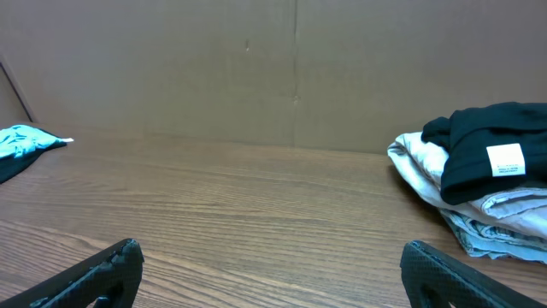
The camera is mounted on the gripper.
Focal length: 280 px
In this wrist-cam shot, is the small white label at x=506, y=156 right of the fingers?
yes

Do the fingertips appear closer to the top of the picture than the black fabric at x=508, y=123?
no

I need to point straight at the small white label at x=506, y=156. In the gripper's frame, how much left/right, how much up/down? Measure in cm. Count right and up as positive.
[23.5, -4.7]

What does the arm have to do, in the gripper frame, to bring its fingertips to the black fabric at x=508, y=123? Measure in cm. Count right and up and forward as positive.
[28.7, -3.5, 24.9]

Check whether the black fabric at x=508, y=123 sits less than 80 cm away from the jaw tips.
yes

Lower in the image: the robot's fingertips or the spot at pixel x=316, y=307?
the spot at pixel x=316, y=307

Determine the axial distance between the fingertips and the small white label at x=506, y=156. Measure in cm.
17.9

